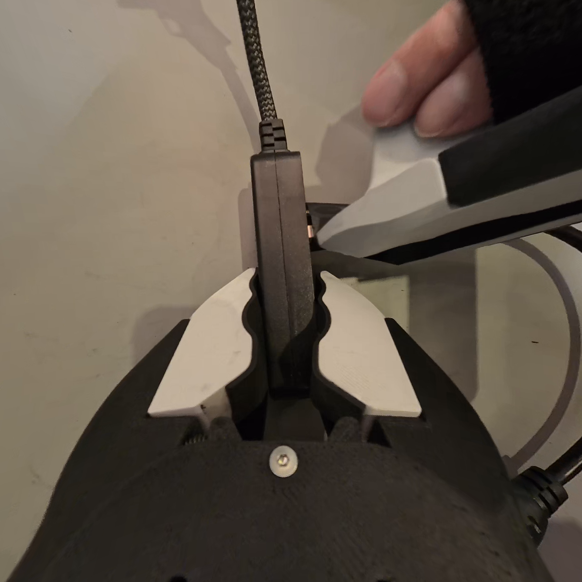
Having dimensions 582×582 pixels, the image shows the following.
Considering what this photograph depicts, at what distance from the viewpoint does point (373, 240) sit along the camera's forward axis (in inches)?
3.37

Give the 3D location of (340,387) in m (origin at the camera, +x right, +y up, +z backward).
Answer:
(0.014, -0.027, -0.068)

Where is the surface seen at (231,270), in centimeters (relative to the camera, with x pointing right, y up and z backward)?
(-3.5, 1.2, -14.4)

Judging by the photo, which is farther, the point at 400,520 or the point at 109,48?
the point at 109,48

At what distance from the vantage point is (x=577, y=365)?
0.169 metres

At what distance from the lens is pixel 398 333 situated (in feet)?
0.285

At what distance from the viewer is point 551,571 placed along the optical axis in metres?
0.154

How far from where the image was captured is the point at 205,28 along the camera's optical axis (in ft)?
0.505

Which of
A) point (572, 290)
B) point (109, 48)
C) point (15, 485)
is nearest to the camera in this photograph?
point (15, 485)

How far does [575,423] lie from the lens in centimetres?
16.5

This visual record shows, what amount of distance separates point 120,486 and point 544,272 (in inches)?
9.89

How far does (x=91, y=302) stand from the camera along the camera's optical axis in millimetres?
132

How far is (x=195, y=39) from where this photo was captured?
0.500ft

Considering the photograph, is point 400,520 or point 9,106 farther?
point 9,106

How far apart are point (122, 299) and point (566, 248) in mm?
297

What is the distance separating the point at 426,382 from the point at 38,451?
18.3 cm

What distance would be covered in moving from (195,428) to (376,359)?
0.180ft

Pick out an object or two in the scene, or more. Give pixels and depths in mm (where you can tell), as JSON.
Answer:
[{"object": "pale tabletop", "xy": [94, 220], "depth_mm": 136}, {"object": "braided cord", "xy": [255, 63]}, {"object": "ribbed collar", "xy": [535, 494], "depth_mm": 132}, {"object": "short copper prong", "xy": [310, 228], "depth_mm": 116}, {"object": "flat black power strip", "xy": [280, 220], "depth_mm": 110}]
